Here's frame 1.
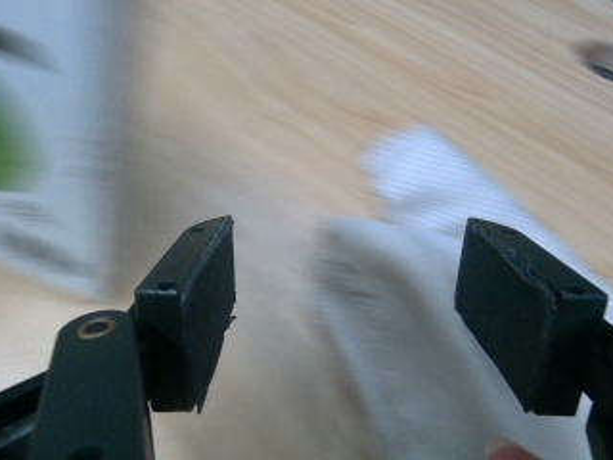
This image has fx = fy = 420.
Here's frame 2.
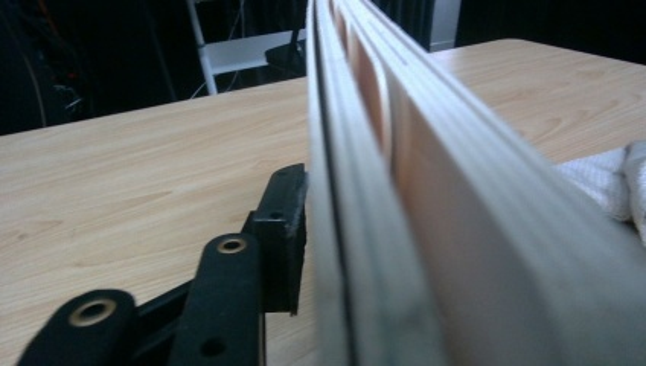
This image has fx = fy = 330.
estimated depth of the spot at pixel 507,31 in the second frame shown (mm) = 1167
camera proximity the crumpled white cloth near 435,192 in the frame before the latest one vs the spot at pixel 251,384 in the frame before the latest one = spot at pixel 251,384 in the frame before the latest one
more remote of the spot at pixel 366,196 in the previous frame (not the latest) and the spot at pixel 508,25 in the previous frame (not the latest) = spot at pixel 508,25 in the previous frame (not the latest)
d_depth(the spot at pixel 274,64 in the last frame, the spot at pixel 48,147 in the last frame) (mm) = 881
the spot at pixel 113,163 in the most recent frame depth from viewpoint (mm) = 287
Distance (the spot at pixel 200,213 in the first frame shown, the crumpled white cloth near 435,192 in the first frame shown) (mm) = 102
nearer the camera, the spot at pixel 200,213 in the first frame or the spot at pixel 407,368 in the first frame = spot at pixel 407,368 in the first frame
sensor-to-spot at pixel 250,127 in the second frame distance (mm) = 330
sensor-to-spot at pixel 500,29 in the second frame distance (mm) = 1180
